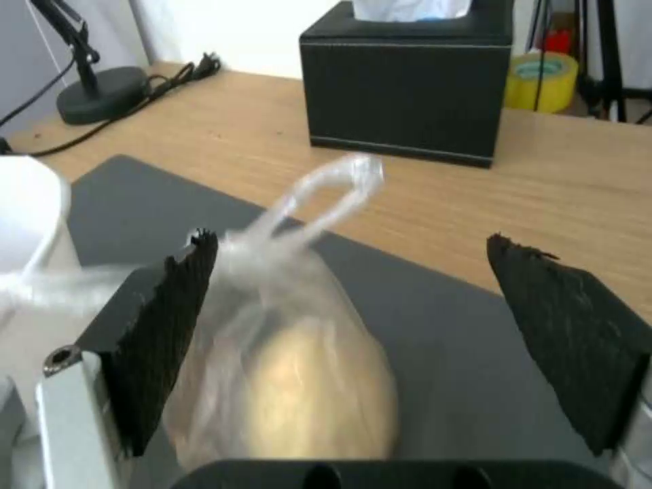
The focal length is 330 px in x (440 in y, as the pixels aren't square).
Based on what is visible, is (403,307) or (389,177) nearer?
(403,307)

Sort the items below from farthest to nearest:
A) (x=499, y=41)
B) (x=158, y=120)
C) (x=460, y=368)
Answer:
(x=158, y=120) → (x=499, y=41) → (x=460, y=368)

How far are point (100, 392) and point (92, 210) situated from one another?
309 mm

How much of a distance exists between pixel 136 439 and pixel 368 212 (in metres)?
0.207

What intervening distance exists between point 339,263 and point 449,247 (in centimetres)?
7.5

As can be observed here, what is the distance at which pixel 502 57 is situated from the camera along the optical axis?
246 millimetres

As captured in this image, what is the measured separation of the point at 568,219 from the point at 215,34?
0.513 metres

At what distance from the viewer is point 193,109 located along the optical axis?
0.444m

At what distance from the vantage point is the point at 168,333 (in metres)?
0.090

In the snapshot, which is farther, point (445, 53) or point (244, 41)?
point (244, 41)

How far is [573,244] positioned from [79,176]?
468mm

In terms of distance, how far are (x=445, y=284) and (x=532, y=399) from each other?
66 mm

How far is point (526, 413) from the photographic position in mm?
152

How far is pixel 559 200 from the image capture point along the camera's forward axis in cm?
24.4

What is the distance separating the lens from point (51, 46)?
70.6 centimetres

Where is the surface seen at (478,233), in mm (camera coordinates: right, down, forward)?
(103, -8, 232)

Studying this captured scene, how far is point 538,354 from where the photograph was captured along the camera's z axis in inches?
3.84

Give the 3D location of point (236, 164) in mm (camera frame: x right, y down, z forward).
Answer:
(-96, -65, 337)

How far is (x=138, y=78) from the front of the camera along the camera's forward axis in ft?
1.649

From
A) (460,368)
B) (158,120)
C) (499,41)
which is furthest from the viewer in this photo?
(158,120)

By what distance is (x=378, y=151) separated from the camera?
31.1cm

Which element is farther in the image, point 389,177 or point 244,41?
point 244,41

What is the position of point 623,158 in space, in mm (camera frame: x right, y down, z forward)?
(238, -56, 269)
